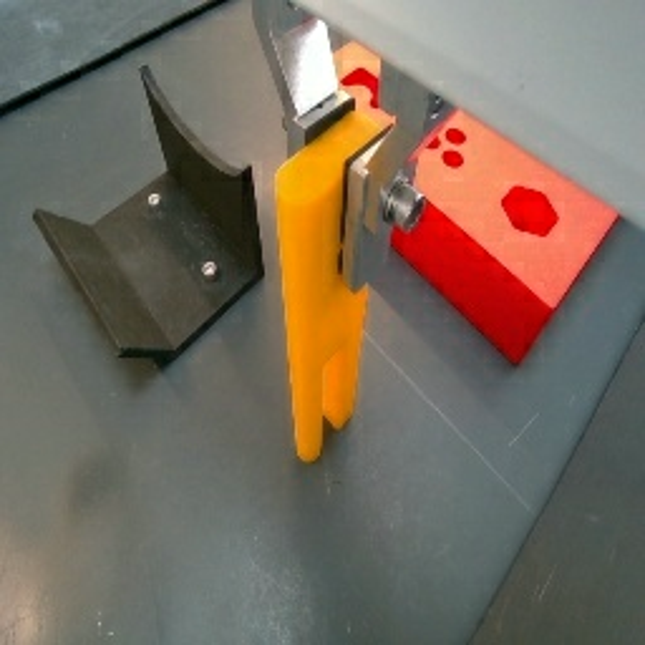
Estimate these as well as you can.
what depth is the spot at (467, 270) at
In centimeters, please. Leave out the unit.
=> 25.7
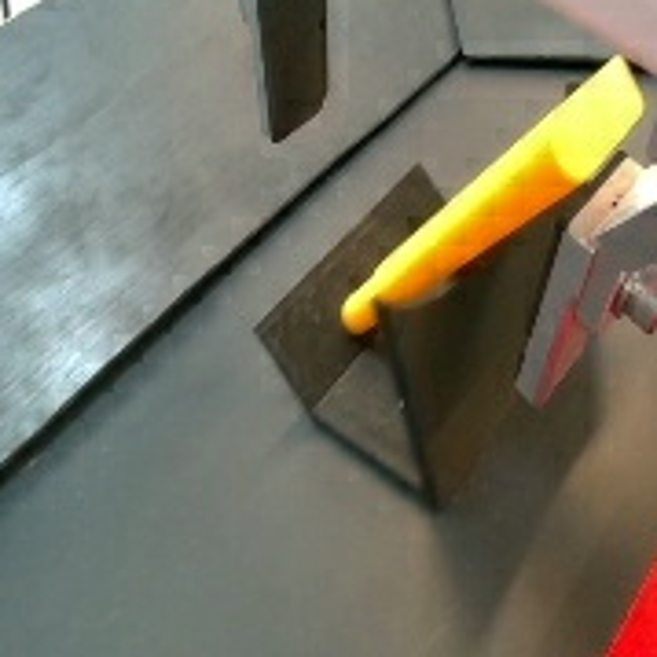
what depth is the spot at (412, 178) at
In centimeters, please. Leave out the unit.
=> 31.4
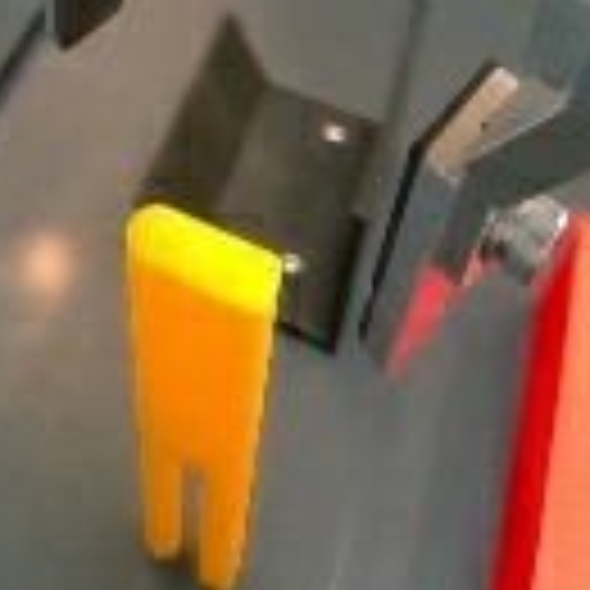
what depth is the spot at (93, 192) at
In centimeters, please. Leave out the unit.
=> 37.7
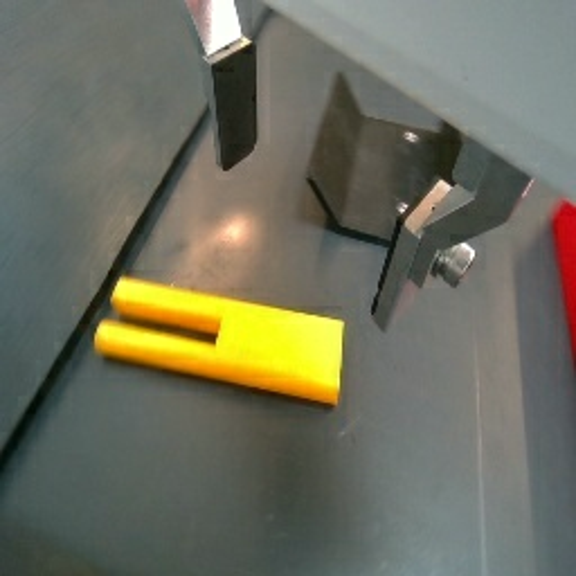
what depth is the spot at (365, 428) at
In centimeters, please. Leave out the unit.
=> 20.3
